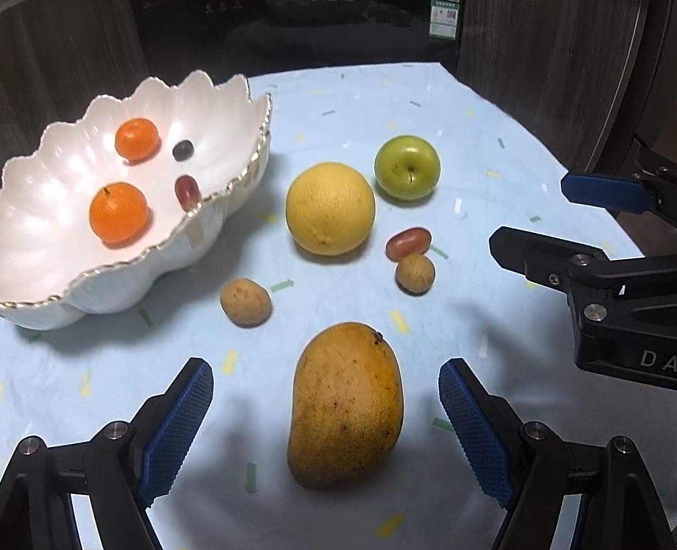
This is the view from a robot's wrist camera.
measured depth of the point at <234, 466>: 5.3 inches
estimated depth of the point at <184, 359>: 6.7 inches
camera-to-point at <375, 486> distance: 5.1 inches
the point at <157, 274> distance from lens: 6.4 inches
